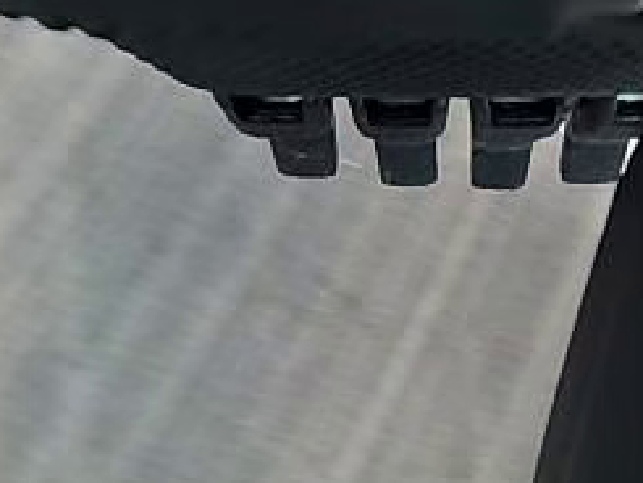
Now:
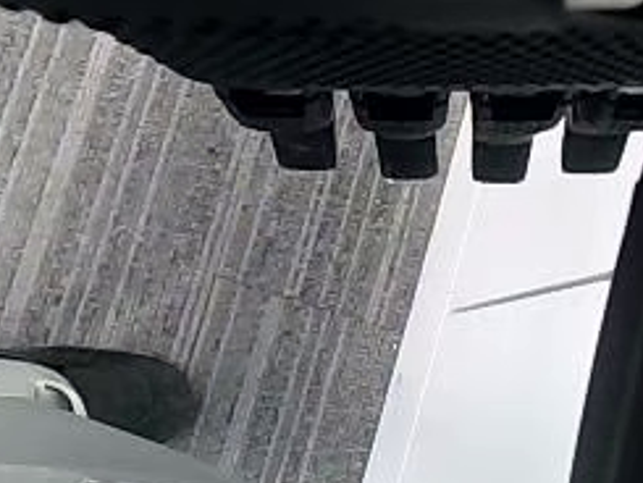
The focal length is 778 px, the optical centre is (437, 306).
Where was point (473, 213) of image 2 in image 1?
out of view
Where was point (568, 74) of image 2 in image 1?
on the gripper
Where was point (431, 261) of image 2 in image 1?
out of view
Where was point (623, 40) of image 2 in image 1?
on the gripper
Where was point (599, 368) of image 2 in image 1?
on the gripper
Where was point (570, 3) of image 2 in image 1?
on the gripper
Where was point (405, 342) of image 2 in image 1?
out of view
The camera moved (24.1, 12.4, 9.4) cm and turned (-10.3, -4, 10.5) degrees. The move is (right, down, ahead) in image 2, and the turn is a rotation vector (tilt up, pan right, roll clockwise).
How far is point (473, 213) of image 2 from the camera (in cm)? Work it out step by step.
Same point in image 1: out of view, so can't triangulate
Depth ≈ 55.7 cm
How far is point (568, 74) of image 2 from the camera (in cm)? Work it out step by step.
Same point in image 1: it moves with the camera, so can't triangulate
Depth ≈ 7.2 cm
